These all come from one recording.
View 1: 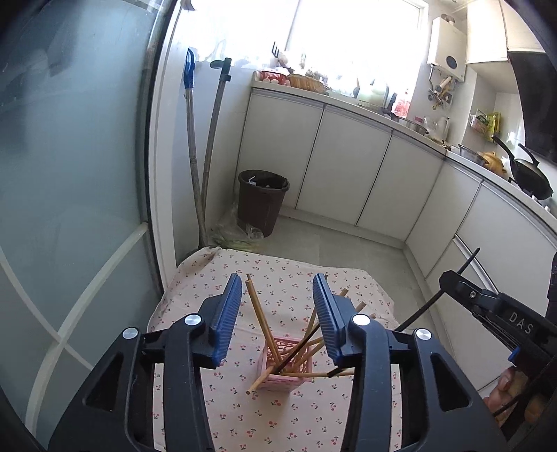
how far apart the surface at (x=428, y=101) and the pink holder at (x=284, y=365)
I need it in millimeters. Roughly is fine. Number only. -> 1958
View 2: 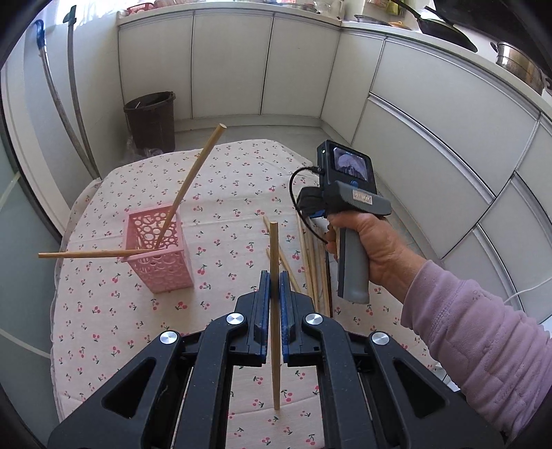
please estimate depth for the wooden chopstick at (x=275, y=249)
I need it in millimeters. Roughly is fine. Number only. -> 129
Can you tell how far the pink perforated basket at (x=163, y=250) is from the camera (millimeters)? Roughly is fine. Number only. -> 203
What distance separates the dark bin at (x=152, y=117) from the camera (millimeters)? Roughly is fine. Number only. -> 713
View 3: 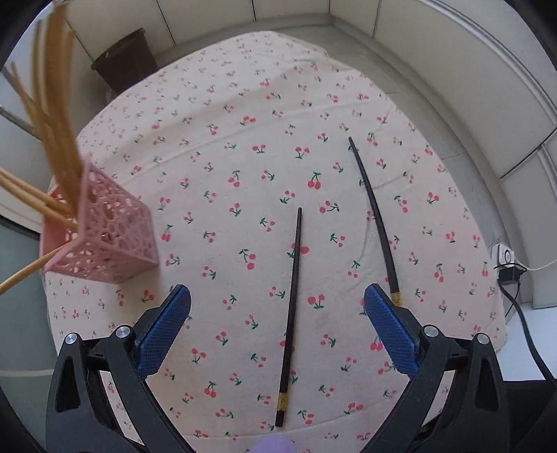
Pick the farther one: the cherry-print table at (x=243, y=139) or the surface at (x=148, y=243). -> cherry-print table at (x=243, y=139)
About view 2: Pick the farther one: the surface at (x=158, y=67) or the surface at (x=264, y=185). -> surface at (x=158, y=67)
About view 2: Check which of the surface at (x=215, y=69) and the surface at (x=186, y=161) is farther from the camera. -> surface at (x=215, y=69)
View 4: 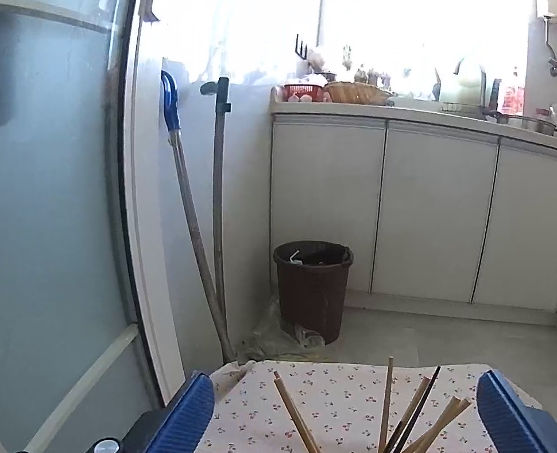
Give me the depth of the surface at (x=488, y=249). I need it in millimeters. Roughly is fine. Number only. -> 1119
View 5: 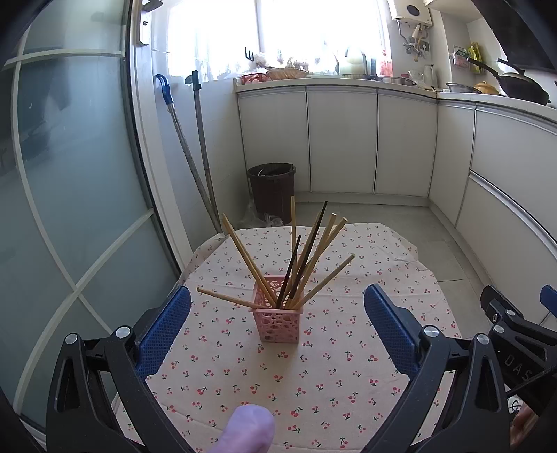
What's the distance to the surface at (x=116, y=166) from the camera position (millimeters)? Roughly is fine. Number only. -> 307
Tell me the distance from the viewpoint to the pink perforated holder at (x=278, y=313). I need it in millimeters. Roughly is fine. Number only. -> 290
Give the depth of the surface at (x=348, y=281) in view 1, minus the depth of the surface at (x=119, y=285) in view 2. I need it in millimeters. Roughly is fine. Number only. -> 340
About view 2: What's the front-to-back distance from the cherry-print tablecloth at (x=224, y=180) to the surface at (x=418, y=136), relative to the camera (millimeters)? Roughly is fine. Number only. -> 185
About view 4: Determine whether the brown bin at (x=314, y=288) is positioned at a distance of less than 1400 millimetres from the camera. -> Yep
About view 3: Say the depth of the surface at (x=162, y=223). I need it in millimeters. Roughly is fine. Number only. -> 193
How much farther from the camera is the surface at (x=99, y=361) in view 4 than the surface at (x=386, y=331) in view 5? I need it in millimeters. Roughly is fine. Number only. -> 281
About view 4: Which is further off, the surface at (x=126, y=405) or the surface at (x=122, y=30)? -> surface at (x=126, y=405)
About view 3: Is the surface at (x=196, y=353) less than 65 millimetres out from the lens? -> Nope
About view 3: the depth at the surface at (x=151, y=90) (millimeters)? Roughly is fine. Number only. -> 260
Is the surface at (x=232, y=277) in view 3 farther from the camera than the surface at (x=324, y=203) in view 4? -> Nope
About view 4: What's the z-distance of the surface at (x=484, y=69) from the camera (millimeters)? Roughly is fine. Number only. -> 1303
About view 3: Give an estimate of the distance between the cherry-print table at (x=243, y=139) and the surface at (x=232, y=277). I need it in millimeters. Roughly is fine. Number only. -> 140
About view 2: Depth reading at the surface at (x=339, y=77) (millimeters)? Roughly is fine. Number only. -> 955
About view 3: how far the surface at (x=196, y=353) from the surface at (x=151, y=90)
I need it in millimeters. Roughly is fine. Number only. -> 385
